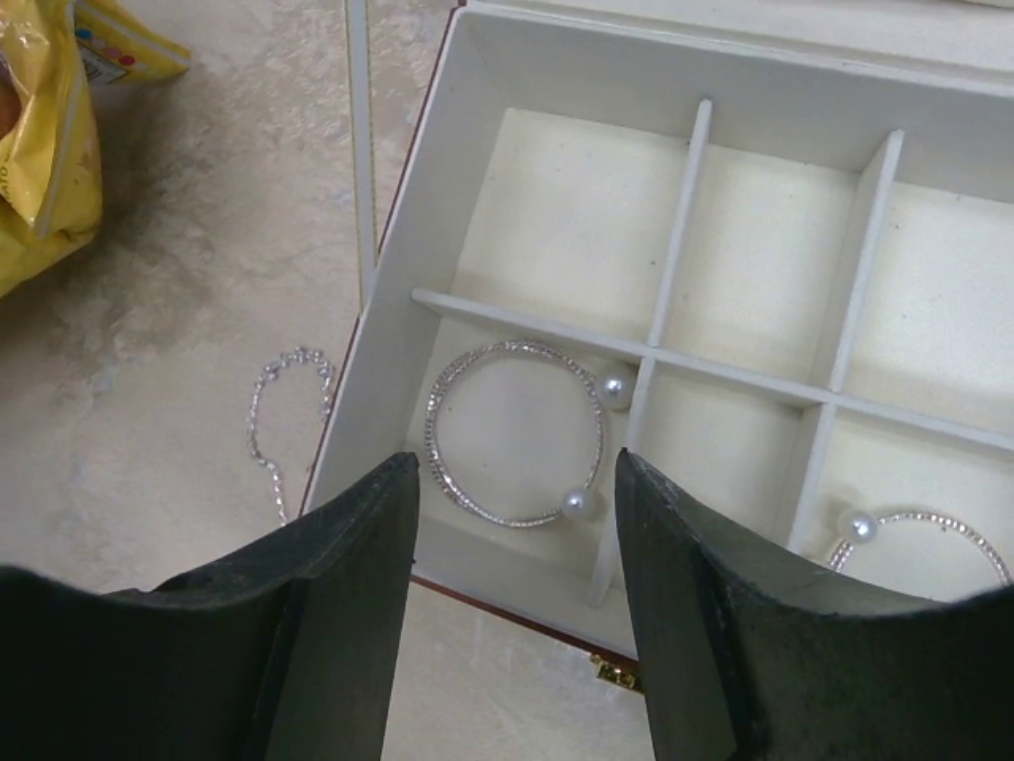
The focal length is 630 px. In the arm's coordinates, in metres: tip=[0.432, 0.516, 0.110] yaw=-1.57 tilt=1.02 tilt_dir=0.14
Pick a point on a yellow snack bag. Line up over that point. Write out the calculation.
Yellow snack bag: pixel (51, 167)
Spot straight below the gripper: (566, 467)
Gap right in the picture ≈ -0.159 m
Gap up in the picture ≈ 0.097 m
Picture right, in the arm's axes = (cos(yaw), sin(yaw)) = (cos(-1.57), sin(-1.57)) = (0.001, -1.000)
Picture up, in the arm's axes = (-sin(yaw), cos(yaw)) = (1.000, 0.001)
Move = gap right * picture right + gap up * picture up = -0.159 * (0.001, -1.000) + 0.097 * (1.000, 0.001) = (0.097, 0.159) m
Goal = tip + move = (0.432, 0.516) + (0.097, 0.159) = (0.529, 0.675) m
Distance to move = sqrt(0.097^2 + 0.159^2) = 0.186 m
Already lined up (within 0.02 m)? 0.186 >= 0.02, so no
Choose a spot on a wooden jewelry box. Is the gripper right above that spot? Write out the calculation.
Wooden jewelry box: pixel (754, 213)
Spot straight below the gripper: (566, 467)
Gap right in the picture ≈ 0.069 m
Gap up in the picture ≈ 0.089 m
Picture right, in the arm's axes = (cos(yaw), sin(yaw)) = (cos(-1.57), sin(-1.57)) = (0.001, -1.000)
Picture up, in the arm's axes = (-sin(yaw), cos(yaw)) = (1.000, 0.001)
Move = gap right * picture right + gap up * picture up = 0.069 * (0.001, -1.000) + 0.089 * (1.000, 0.001) = (0.089, -0.069) m
Goal = tip + move = (0.432, 0.516) + (0.089, -0.069) = (0.521, 0.447) m
Distance to move = sqrt(0.089^2 + (-0.069)^2) = 0.113 m
Lined up (within 0.02 m)? 0.113 >= 0.02, so no
